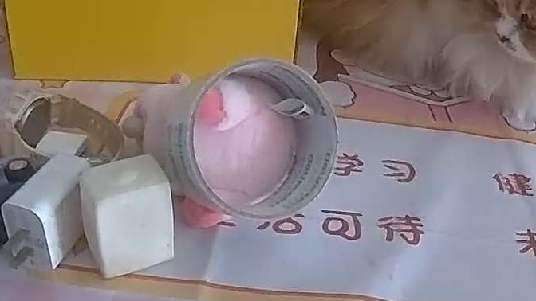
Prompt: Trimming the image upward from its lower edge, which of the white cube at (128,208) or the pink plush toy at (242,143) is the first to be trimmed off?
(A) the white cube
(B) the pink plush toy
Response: (A)

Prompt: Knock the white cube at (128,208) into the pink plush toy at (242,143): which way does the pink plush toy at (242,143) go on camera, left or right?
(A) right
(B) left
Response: (A)

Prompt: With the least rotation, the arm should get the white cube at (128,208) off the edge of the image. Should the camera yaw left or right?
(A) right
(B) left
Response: (A)

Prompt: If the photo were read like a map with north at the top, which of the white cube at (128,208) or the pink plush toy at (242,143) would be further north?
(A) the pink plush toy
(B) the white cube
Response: (A)

